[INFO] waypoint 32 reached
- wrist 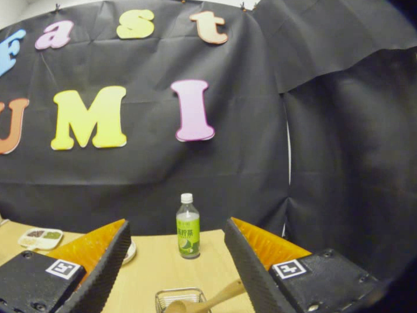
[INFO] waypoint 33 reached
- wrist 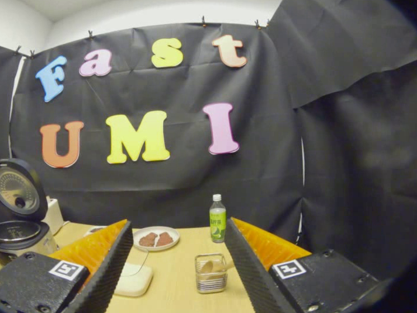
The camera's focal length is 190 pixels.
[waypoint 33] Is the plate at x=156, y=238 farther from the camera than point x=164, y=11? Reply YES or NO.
NO
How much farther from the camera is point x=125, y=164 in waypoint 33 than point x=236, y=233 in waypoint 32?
81.5 centimetres
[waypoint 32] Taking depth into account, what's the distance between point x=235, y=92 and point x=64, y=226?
106.3 centimetres
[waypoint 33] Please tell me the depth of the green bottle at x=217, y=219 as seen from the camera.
65.2 centimetres
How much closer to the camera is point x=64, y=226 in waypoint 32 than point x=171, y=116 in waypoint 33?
38.8 centimetres
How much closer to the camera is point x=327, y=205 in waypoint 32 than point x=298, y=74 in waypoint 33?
24.3 centimetres
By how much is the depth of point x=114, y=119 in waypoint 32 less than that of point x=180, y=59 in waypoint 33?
29.6 centimetres
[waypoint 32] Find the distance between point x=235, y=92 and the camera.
82.9 centimetres
